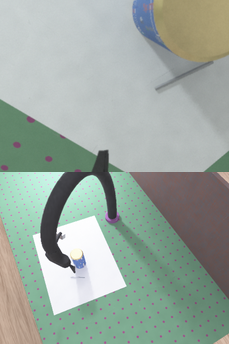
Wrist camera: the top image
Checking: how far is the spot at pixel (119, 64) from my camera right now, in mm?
Approximately 241 mm.

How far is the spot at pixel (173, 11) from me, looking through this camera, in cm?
The camera is 11 cm from the spot at pixel (173, 11).

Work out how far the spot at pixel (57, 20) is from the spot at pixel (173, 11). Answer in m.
Close to 0.15 m.

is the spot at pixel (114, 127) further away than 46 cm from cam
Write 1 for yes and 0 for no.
0

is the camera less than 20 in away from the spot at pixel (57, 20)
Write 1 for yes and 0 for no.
1

